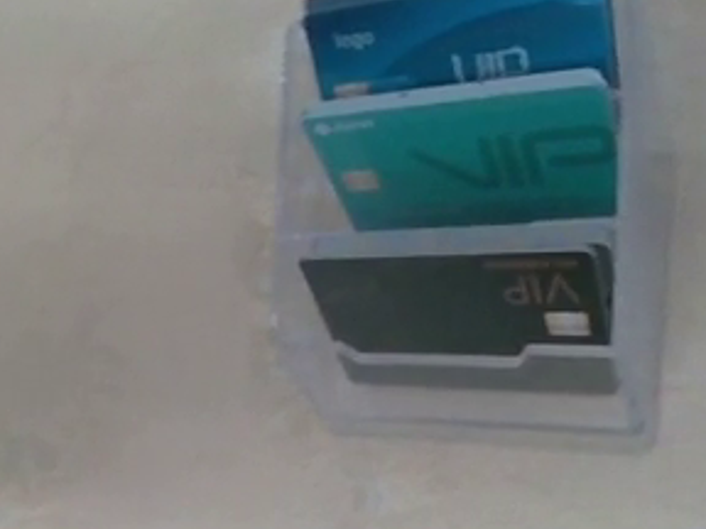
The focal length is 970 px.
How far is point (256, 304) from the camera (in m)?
0.358
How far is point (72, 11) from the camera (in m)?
0.454
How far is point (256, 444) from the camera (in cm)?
34.3
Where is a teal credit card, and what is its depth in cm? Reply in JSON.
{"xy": [496, 150], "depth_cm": 26.7}
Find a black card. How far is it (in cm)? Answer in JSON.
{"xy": [496, 302], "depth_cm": 26.8}
